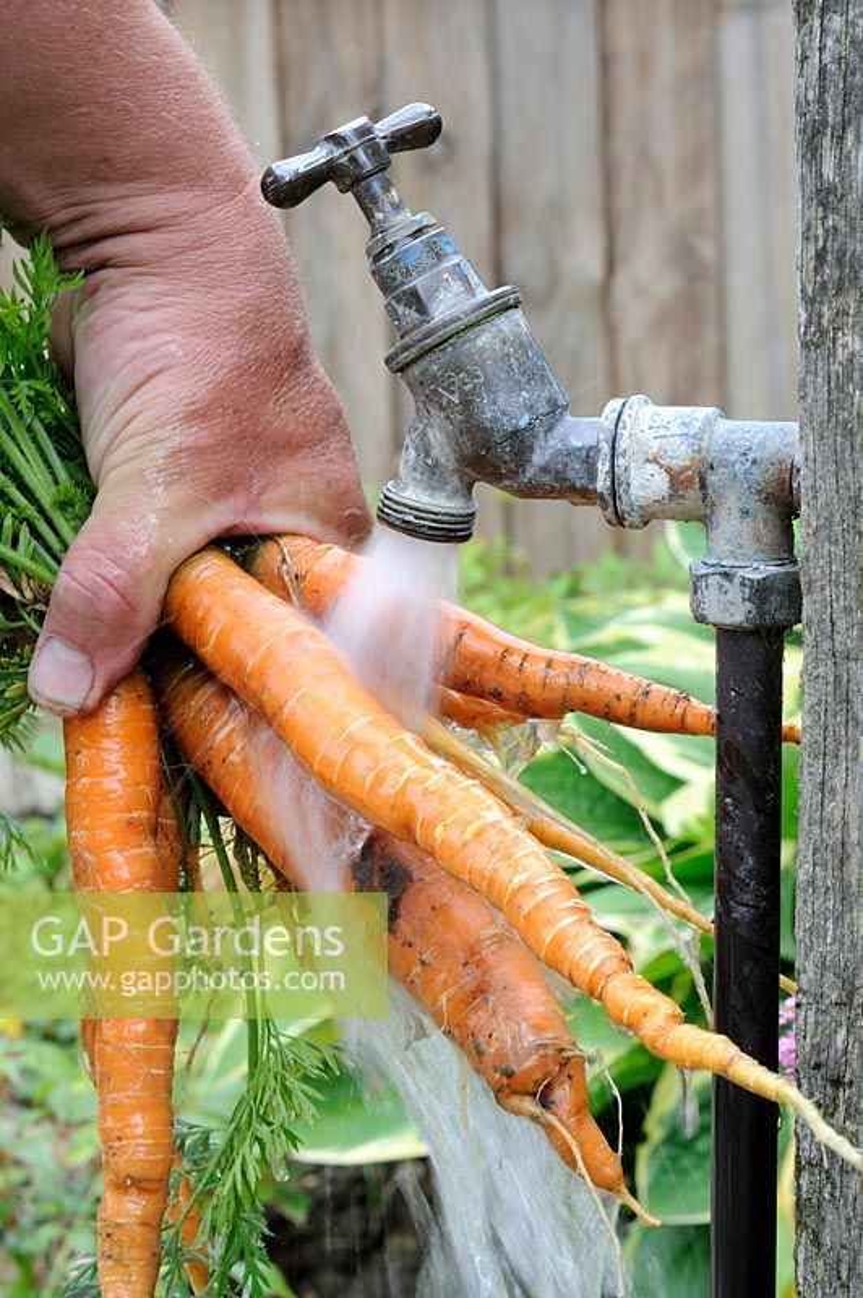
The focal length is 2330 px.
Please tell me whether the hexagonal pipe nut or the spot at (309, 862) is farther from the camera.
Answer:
spot at (309, 862)
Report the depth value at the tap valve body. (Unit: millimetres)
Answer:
618
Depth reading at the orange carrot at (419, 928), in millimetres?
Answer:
681
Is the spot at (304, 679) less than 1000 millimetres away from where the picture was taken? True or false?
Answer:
true
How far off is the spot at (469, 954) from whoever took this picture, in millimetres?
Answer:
671
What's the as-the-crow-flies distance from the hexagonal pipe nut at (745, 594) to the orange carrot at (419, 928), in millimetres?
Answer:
150
